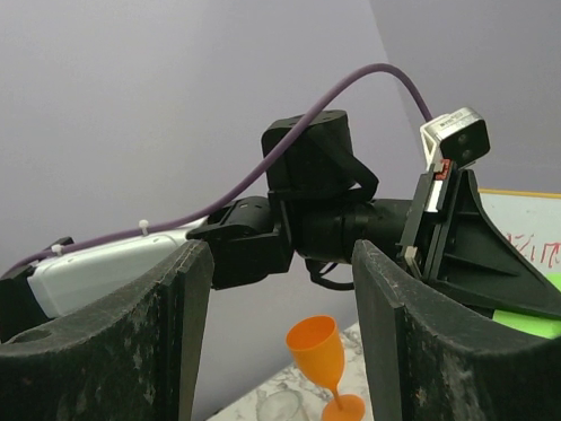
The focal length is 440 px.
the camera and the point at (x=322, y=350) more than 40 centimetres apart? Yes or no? yes
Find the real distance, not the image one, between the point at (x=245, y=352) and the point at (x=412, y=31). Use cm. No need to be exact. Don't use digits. seventy-three centimetres
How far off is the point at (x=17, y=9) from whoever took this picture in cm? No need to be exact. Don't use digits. sixty-seven centimetres
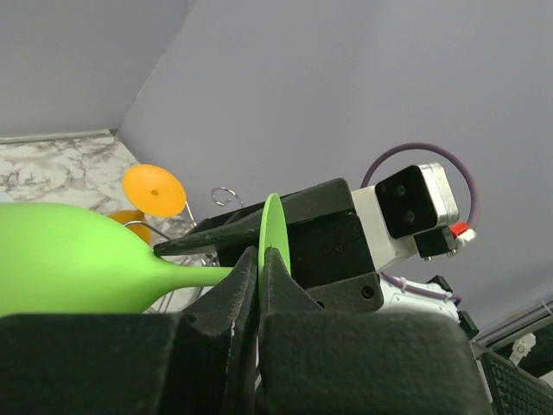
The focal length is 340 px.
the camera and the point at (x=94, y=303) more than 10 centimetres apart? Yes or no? yes
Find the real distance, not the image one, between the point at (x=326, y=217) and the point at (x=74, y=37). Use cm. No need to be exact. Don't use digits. sixty-nine centimetres
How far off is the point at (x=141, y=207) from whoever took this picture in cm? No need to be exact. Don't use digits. thirty-seven centimetres
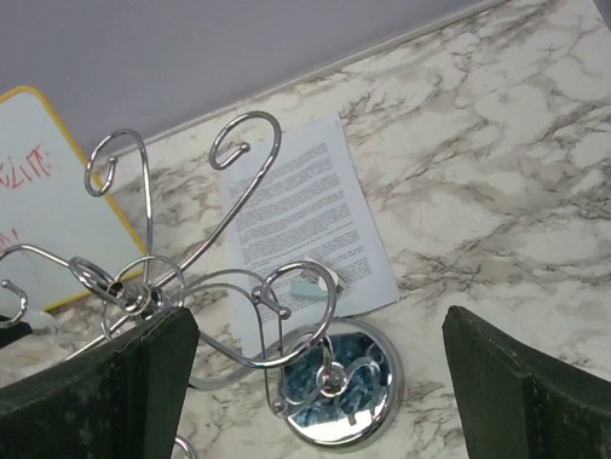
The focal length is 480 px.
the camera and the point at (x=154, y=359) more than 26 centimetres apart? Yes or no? no
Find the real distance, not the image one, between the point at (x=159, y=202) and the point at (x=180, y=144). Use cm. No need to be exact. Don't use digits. eleven centimetres
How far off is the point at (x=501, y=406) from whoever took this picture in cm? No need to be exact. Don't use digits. nine centimetres
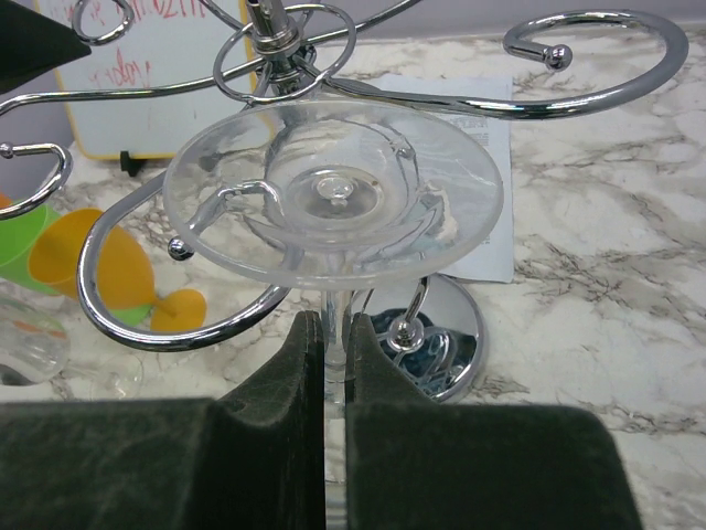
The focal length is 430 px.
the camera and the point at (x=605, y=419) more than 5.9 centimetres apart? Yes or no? no
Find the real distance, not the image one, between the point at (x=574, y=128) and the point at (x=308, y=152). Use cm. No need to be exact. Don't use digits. forty-eight centimetres
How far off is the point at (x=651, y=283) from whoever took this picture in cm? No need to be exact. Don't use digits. forty centimetres
